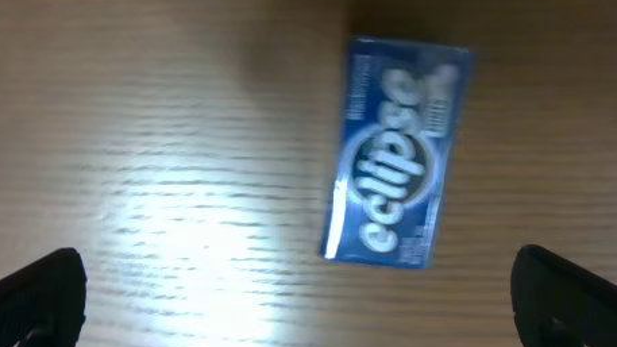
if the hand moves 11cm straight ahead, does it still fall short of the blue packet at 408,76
No.
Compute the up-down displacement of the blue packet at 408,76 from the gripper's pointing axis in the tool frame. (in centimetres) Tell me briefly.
Should be 2.8cm up.
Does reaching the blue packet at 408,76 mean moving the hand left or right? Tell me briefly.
Right, that's it.
